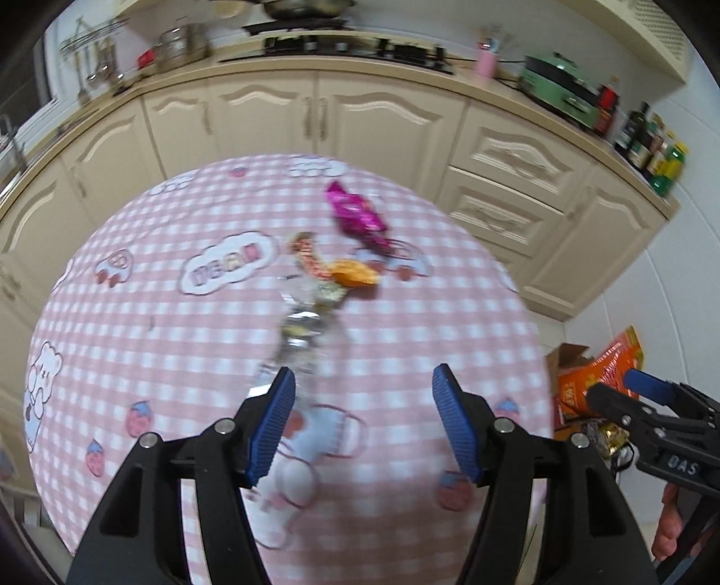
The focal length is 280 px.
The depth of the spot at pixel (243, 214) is twenty-six centimetres.
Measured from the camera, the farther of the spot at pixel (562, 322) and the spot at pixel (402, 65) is the spot at pixel (562, 322).
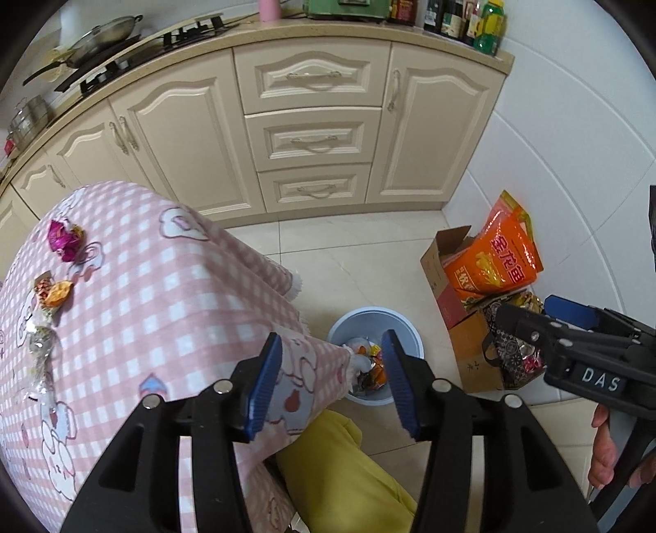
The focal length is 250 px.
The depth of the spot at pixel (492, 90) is fifty-three centimetres.
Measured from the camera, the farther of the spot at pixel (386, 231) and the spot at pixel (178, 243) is the spot at pixel (386, 231).
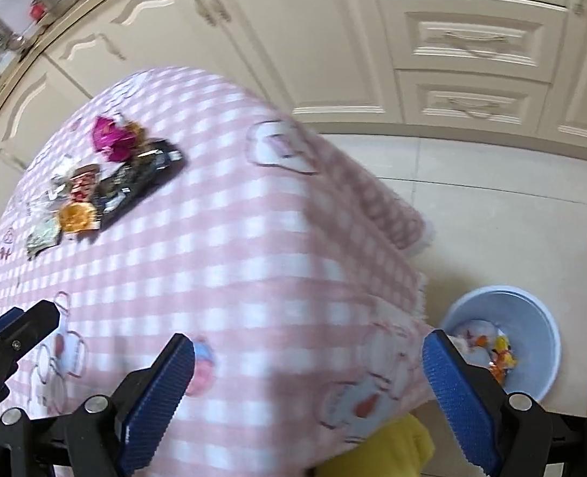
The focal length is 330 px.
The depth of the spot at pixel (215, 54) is eighty-four centimetres.
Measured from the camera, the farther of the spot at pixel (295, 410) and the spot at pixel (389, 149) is the spot at pixel (389, 149).
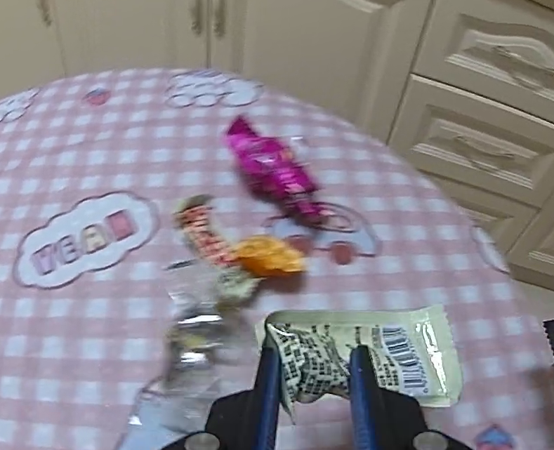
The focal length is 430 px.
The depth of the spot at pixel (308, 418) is nineteen centimetres.
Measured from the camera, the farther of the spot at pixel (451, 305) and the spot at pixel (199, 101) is the spot at pixel (199, 101).
